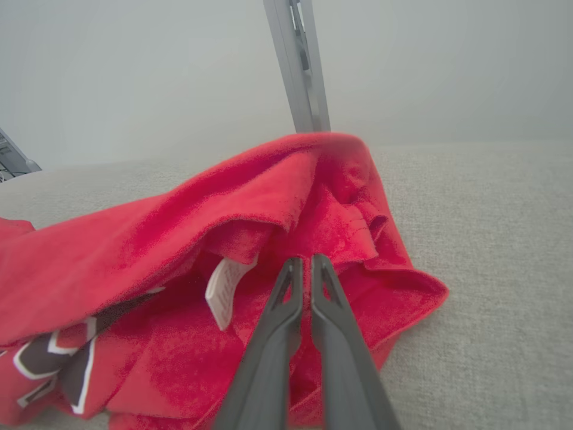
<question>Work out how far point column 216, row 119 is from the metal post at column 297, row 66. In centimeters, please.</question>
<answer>21.6 cm</answer>
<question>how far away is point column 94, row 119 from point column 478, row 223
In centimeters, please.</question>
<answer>90.6 cm</answer>
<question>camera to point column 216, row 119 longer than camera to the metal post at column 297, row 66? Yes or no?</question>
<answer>yes</answer>
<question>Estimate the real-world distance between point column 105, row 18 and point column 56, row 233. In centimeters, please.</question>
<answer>64.2 cm</answer>
